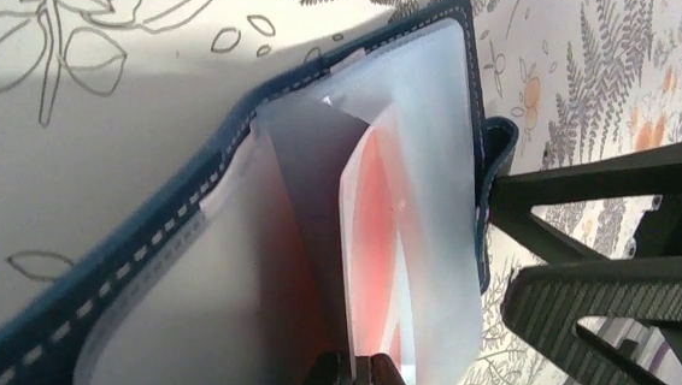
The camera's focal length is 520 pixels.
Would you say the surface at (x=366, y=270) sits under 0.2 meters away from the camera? Yes.
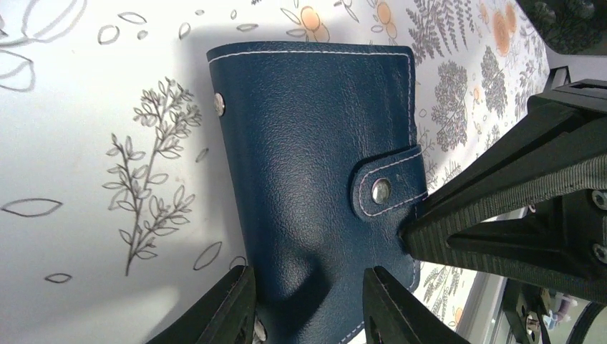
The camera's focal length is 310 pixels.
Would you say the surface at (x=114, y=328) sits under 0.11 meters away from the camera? Yes.
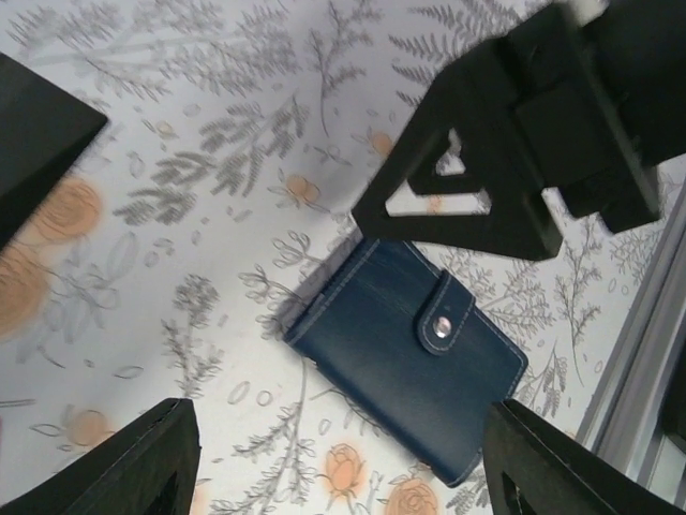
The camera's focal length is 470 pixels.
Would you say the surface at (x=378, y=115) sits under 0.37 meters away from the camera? Yes.
